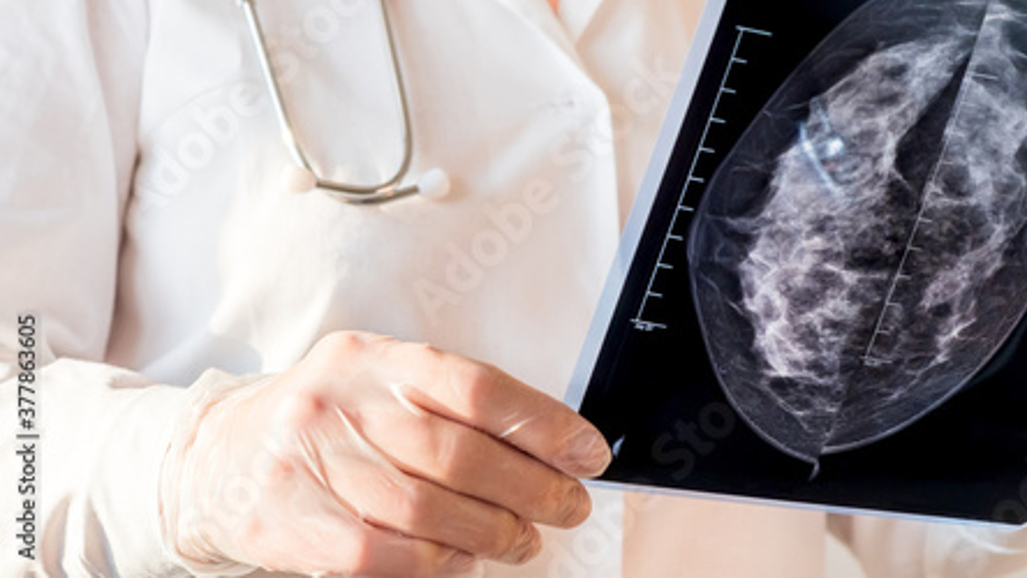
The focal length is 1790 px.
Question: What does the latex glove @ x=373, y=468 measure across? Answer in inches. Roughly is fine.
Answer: 3

